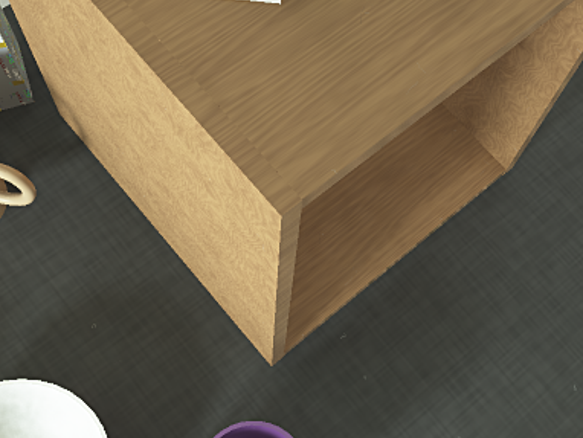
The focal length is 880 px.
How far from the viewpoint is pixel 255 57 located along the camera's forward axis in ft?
1.364

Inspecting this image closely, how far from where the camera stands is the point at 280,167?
396 mm

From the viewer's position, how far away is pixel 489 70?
0.676 m

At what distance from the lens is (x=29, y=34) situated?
0.630 m

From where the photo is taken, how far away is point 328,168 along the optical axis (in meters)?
0.396
